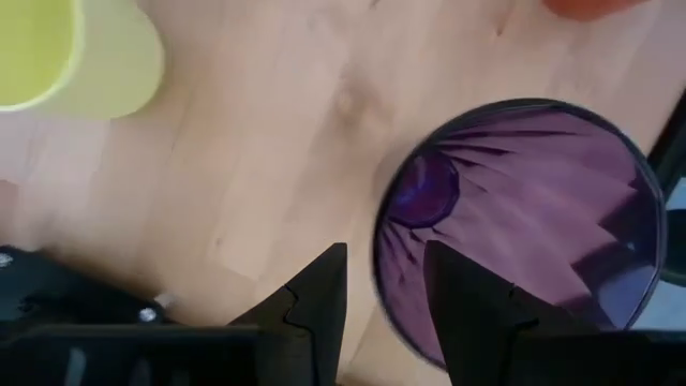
Q1. how much to move the arm left or right and up or down so it lines up with the yellow-green mug at (81, 53)
Answer in cm. Number only. Use signs: + is right and up.
A1. (-12.6, +6.3)

Q2. Tell me how far into the scene the yellow-green mug at (81, 53) sits, measured from the camera. Answer in cm. Number only.
A2. 15.0

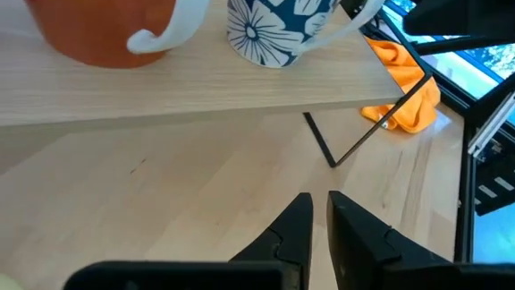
Q3. how much to move the arm left or right and up or down so it lines up with the flowered mug at (277, 21)
Answer in cm. Number only. Use signs: + is right and up.
A3. (-1.7, +7.5)

Q4. Tell me how far into the scene the flowered mug at (277, 21) sits, measured from the camera. Answer in cm. Number only.
A4. 18.9

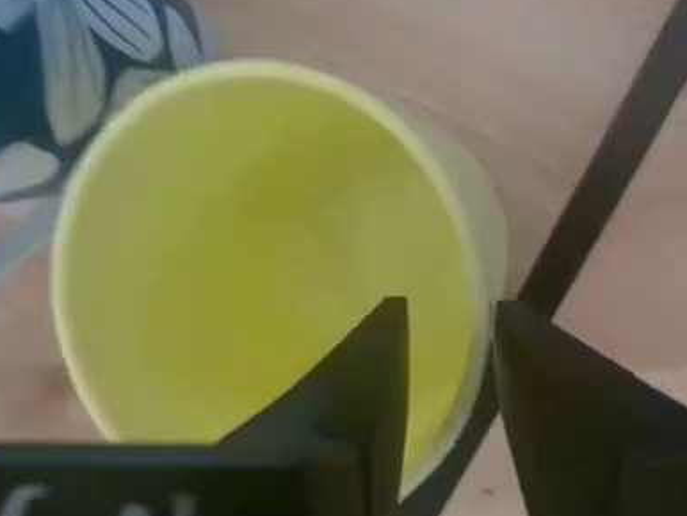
Q5. how much to move the arm left or right and up or down so it lines up with the flowered mug at (9, 25)
Answer in cm. Number only. Count right and up as positive.
A5. (-8.6, +5.3)

Q6. Tell me how far into the scene the flowered mug at (9, 25) sits, measured from the camera. Answer in cm. Number only.
A6. 10.9

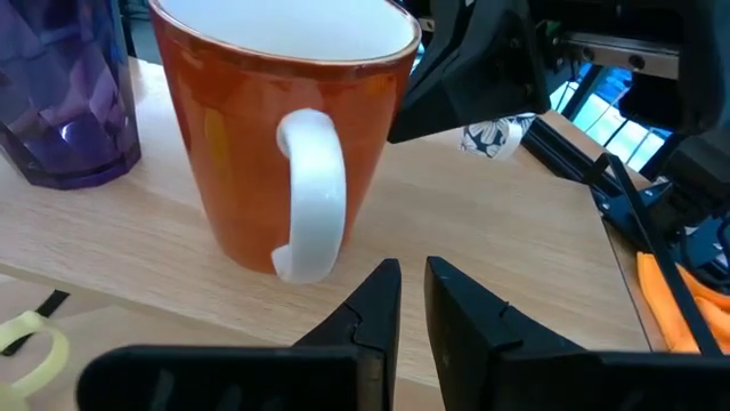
Q7. how much to move the arm left or right and up or down so it lines up with the orange cloth at (665, 306)
Answer in cm. Number only. Positive means right and up.
A7. (+32.0, -18.5)

Q8. Tell me how far into the scene the tall purple tumbler at (70, 142) sits, measured from the camera. Answer in cm. Number only.
A8. 18.4

